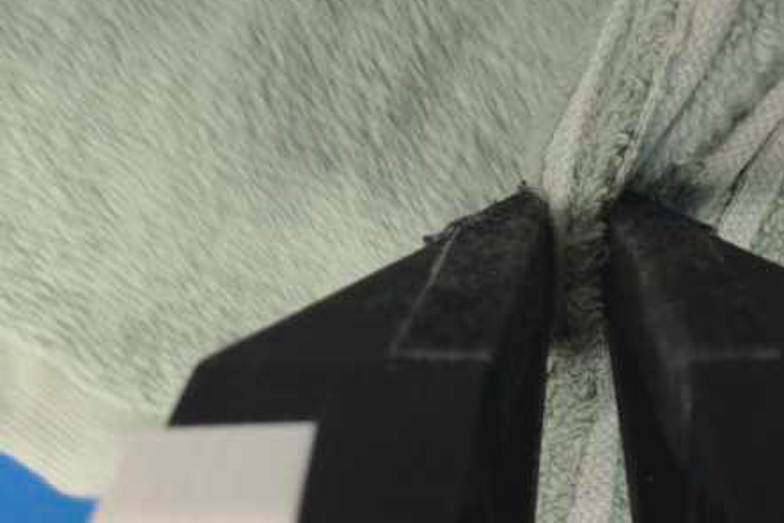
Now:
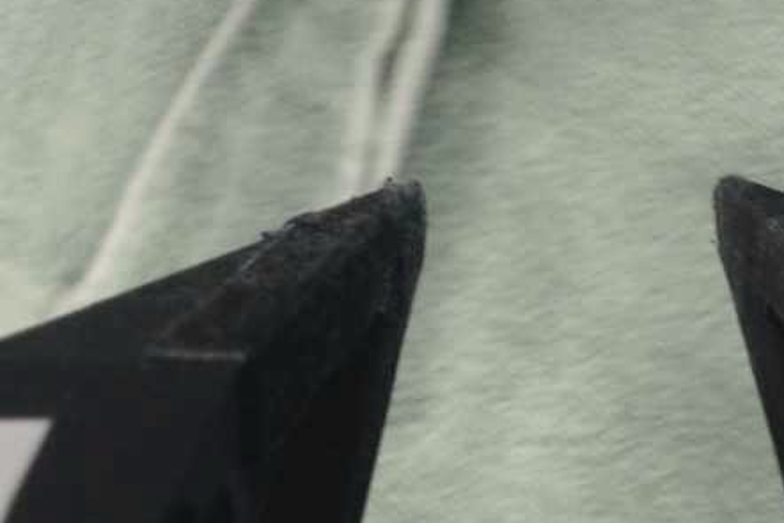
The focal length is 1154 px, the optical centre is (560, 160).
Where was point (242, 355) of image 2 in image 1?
on the gripper
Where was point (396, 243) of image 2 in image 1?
on the gripper
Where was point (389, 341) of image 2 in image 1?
on the gripper
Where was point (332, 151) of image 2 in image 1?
hidden
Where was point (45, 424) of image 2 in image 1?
on the gripper
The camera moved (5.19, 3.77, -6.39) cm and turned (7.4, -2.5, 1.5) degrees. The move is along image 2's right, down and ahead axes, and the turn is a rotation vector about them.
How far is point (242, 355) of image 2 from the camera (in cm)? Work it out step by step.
In image 1: it moves with the camera, so can't triangulate
Depth ≈ 8.7 cm
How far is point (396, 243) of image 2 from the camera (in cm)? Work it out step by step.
In image 1: it moves with the camera, so can't triangulate
Depth ≈ 13.1 cm
